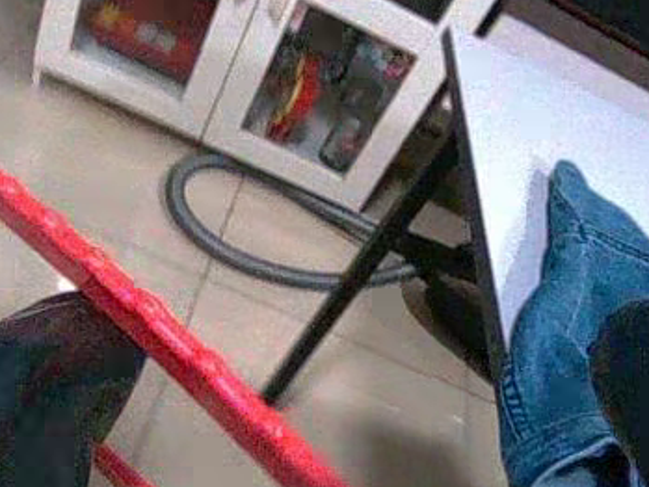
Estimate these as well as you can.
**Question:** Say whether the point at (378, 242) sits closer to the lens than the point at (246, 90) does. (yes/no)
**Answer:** Yes

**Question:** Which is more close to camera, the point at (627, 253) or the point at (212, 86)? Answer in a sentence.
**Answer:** Depth-wise, of the point at (627, 253) and the point at (212, 86), the nearer is the point at (627, 253).

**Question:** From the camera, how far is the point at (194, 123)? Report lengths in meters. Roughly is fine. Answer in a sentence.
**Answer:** Judging by eye, the point at (194, 123) is 1.45 meters from the camera.

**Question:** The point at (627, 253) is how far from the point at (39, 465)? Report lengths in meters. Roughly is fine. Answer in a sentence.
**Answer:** The point at (627, 253) lies at a distance from the point at (39, 465) of about 0.51 meters.

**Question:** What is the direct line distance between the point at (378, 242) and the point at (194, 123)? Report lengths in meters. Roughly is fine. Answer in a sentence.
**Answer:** Taking depth into account, the point at (378, 242) and the point at (194, 123) are 0.72 meters apart.

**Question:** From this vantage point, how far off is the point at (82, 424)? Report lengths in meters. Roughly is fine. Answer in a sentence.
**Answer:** The point at (82, 424) lies at roughly 0.08 meters from the camera.

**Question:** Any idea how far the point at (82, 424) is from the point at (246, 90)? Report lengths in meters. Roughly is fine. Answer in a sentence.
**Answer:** The distance separating the point at (82, 424) and the point at (246, 90) is roughly 1.35 meters.

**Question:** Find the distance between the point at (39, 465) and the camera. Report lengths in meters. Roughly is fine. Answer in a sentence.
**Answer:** The point at (39, 465) has a depth from the camera of 0.07 meters.

